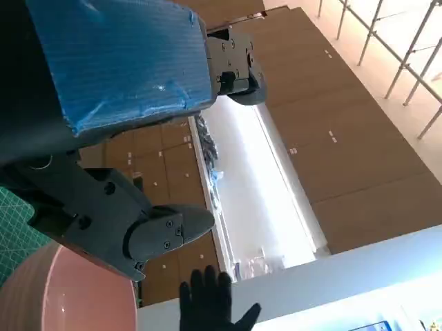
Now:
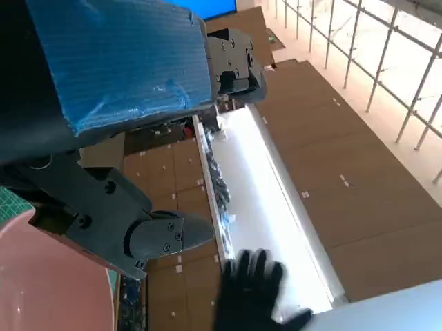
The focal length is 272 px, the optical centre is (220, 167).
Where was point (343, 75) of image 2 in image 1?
[337, 24]
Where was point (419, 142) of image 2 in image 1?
[408, 97]
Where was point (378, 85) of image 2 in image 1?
[372, 35]
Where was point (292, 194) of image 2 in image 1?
[280, 150]
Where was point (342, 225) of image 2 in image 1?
[328, 180]
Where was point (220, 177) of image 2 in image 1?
[208, 134]
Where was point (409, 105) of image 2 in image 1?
[402, 58]
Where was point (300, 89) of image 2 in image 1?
[291, 39]
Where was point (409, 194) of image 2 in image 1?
[394, 150]
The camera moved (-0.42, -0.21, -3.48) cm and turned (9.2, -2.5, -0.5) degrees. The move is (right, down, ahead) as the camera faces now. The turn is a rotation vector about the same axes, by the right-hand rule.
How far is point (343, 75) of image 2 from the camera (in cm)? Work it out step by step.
Same point in image 1: (337, 24)
Lens distortion: small
Corrected for the turn = (337, 24) rotated by (-9.2, 2.5, 0.5) degrees = (344, 75)
Disparity in x = 344 - 343 = 1 px, too small to triangulate
Depth by eye ≈ 391.0 cm
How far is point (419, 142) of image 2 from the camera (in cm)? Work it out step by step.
Same point in image 1: (408, 97)
Lens distortion: small
Corrected for the turn = (408, 97) rotated by (-9.2, 2.5, 0.5) degrees = (421, 142)
Disparity in x = 421 - 419 = 2 px, too small to triangulate
Depth by eye ≈ 273.8 cm
